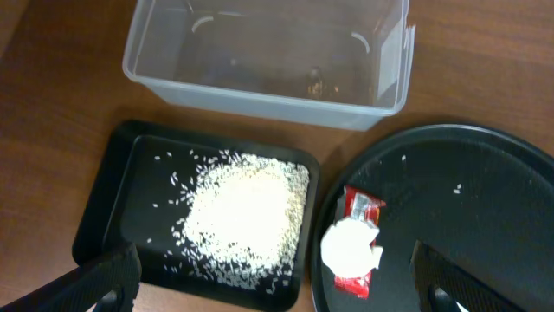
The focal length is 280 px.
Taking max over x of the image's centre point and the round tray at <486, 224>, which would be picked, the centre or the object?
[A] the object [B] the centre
A

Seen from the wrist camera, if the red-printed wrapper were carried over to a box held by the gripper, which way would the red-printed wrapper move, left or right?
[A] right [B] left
B

